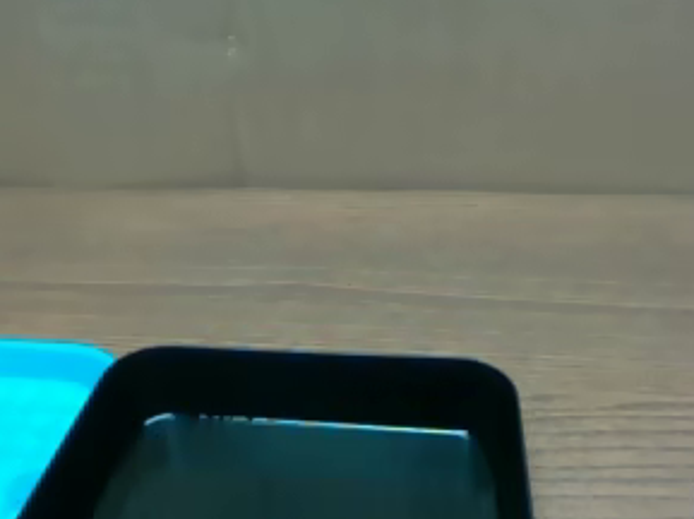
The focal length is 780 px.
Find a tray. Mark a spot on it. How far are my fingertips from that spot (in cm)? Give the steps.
Where the fingertips would meet: at (315, 502), depth ~ 9.5 cm
Tray: at (231, 443), depth ~ 36.9 cm
Ahead = object depth - fingertip depth = 36.9 - 9.5 = 27.4 cm
Right of the fingertips ~ -4.0 cm
Down from the fingertips ~ 7.3 cm
Distance = sqrt(ahead**2 + right**2 + down**2) = sqrt(27.4**2 + (-4.0)**2 + 7.3**2) = 28.6 cm
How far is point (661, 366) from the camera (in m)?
0.41
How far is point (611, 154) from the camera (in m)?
0.60
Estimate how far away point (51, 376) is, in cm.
42.2
